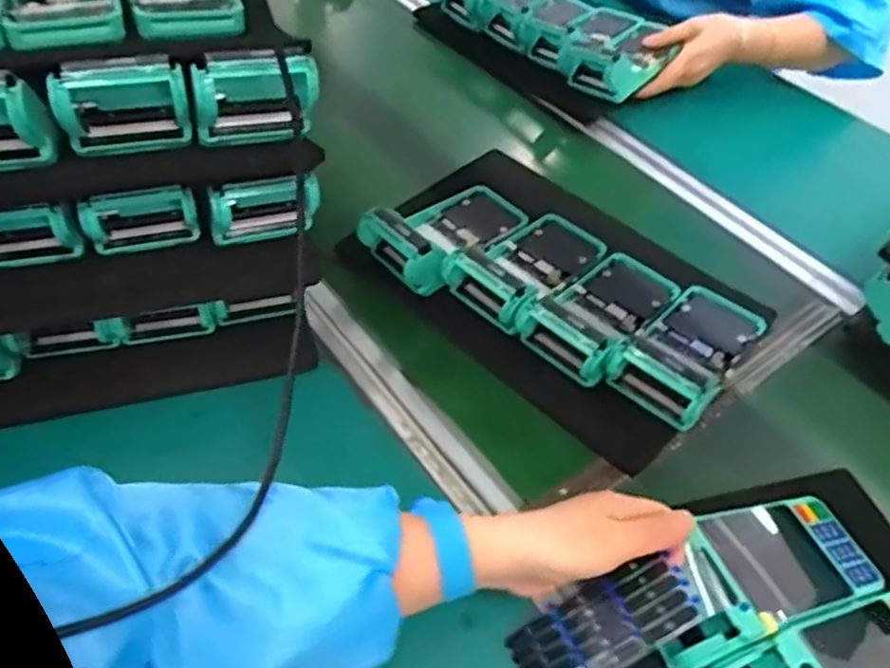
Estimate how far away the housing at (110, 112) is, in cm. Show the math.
Opposite edges: (49, 105), (189, 105)
Actual size ≈ 8.7 cm
Apparent size = 189 − 49 = 140 px
Focal length ≈ 680 px
Depth = focal length × actual size ÷ apparent size = 680 × 8.7 ÷ 140 = 42.3 cm
